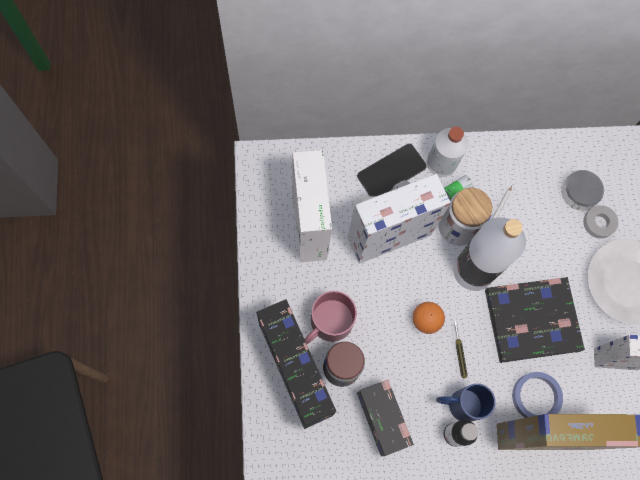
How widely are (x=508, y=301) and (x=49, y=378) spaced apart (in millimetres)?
1174

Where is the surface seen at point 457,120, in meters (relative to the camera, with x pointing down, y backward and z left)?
(-0.326, -2.091, -0.375)

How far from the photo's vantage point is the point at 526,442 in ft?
4.412

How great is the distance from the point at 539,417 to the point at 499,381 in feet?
0.963

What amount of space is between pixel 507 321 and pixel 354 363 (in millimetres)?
353

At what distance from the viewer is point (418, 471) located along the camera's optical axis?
1.514m

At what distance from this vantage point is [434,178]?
57.31 inches

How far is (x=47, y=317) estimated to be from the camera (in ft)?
8.121

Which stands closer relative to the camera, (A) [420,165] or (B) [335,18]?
(B) [335,18]

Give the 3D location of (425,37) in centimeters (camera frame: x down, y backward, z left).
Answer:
(-44.0, -166.7, -22.9)

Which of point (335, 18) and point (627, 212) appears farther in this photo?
point (627, 212)

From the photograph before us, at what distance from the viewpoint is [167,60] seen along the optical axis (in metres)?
2.749

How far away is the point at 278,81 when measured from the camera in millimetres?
1820

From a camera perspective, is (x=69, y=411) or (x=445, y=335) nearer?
(x=445, y=335)

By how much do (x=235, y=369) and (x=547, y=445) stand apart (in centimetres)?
137.2

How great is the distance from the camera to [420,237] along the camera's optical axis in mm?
1626

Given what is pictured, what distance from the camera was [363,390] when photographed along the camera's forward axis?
1.483 m

